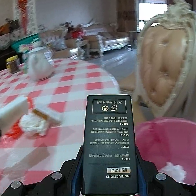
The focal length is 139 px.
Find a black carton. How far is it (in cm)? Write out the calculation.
Location: (109, 145)
Endpoints: (83, 146), (135, 146)
Apparent size = 135 - 83 = 52 px
True size ≈ 3.8 cm
Depth = focal length × true size / apparent size = 139 × 3.8 / 52 = 10.2 cm
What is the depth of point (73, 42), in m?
2.96
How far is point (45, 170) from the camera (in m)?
0.21
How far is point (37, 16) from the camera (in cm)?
248.8
